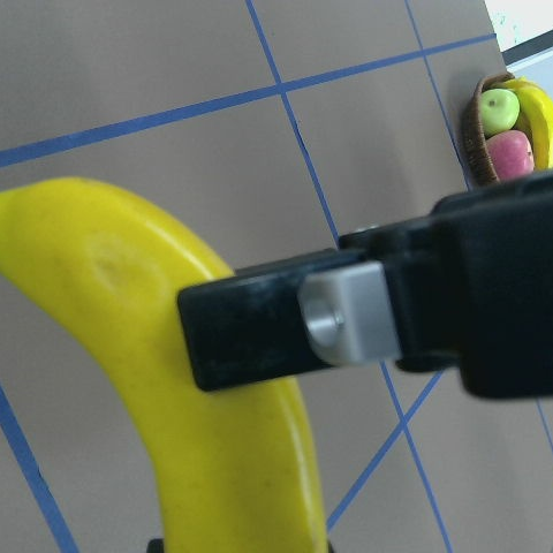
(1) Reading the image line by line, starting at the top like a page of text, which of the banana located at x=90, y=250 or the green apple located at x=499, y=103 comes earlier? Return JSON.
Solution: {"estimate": "the green apple"}
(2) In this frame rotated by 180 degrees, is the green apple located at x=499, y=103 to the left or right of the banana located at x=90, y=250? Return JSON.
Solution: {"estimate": "left"}
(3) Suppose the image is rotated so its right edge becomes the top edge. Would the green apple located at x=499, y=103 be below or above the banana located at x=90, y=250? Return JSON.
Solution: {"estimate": "above"}
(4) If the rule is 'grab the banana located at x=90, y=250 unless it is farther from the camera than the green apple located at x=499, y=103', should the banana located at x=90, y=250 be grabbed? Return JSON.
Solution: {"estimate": "yes"}
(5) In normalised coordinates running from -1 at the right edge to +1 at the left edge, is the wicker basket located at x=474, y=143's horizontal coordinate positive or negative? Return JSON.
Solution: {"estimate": "negative"}
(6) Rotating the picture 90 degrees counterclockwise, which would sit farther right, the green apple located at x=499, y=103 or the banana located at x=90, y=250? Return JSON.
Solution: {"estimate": "the banana"}
